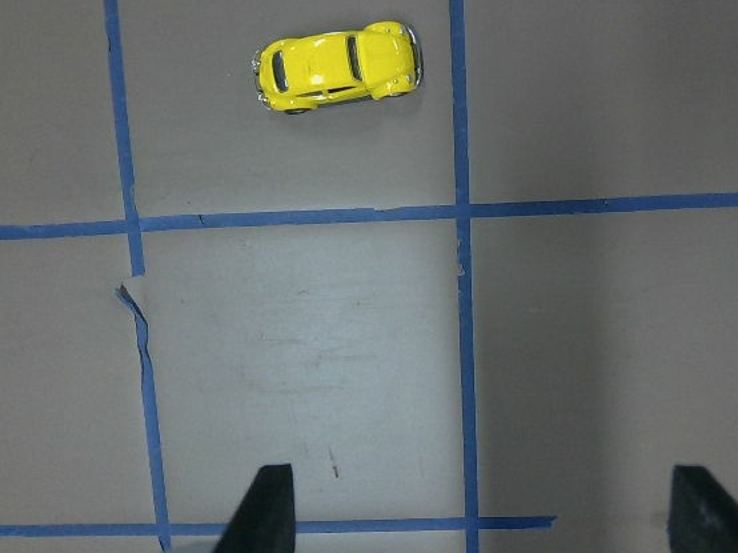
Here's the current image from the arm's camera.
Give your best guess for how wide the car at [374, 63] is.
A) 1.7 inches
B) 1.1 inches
A
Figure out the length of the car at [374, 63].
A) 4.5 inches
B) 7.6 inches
A
